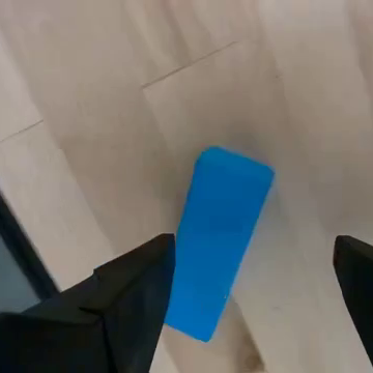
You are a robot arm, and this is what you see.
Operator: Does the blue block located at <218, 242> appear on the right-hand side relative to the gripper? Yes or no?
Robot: No.
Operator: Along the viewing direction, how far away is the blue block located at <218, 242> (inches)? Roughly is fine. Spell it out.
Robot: Four inches.
